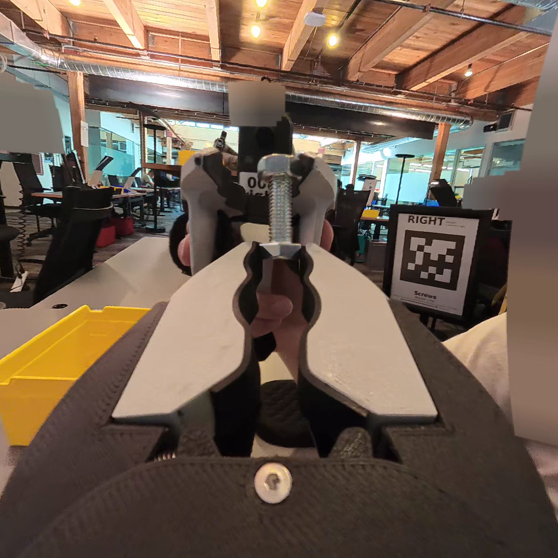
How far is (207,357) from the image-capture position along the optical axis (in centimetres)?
7.7

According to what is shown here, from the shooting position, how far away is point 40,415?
0.366 m

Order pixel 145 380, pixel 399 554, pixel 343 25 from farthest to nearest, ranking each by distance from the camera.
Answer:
pixel 343 25, pixel 145 380, pixel 399 554

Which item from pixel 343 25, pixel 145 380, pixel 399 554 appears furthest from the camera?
pixel 343 25

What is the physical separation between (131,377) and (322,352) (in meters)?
0.045

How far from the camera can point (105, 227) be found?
450.1 cm

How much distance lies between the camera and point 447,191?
2.692m

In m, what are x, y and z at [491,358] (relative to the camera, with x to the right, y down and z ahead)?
(0.228, 0.084, 0.333)

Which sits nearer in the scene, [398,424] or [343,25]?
[398,424]

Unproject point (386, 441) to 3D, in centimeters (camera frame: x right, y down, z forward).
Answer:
(2.1, 3.2, 6.2)

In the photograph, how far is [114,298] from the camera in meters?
0.930

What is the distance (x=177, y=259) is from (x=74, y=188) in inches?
39.67

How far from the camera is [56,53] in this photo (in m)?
4.873

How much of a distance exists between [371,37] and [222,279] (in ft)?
20.111

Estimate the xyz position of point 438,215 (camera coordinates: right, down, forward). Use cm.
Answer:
(42.1, -16.8, 80.8)

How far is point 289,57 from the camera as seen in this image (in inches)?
189.59

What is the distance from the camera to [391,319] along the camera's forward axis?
0.287 ft

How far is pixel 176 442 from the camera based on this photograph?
0.214 ft

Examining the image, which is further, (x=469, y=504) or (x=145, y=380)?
(x=145, y=380)

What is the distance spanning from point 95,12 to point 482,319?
6638 millimetres

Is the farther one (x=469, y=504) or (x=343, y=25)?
(x=343, y=25)

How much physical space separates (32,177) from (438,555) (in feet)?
17.268

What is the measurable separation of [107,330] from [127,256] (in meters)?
1.008
